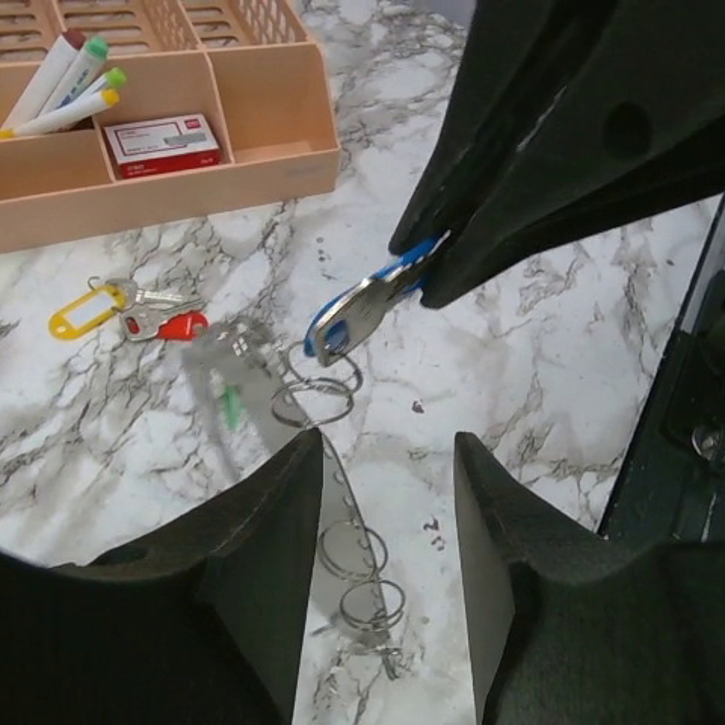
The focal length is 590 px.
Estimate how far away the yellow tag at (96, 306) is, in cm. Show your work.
True size ≈ 4.9 cm
Opposite edges: (52, 334), (121, 291)
Apparent size = √((121 - 52)² + (334 - 291)²) = 81 px
Distance = focal length · true size / apparent size = 590 · 4.9 / 81 = 35.7 cm
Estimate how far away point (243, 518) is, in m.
0.090
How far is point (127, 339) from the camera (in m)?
0.374
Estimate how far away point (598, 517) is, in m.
0.383
